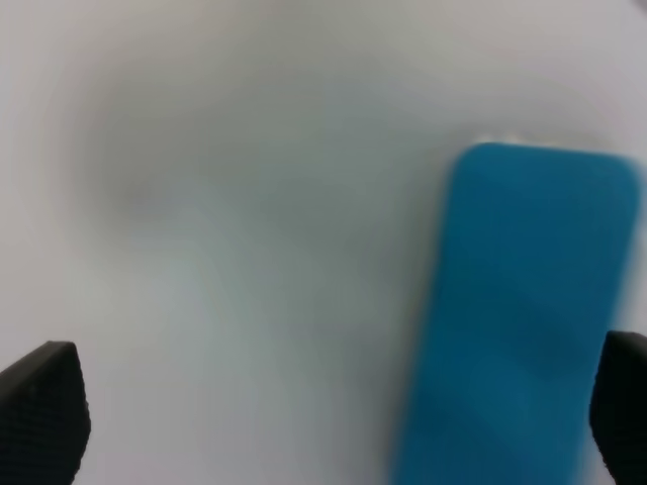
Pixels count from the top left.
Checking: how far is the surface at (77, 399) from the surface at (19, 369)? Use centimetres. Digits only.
1.6
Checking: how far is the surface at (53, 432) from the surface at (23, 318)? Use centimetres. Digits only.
15.6
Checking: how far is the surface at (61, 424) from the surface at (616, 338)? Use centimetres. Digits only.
10.0
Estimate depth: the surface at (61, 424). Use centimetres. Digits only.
10.9
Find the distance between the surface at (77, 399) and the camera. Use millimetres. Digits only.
117
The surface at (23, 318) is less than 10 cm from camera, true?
no
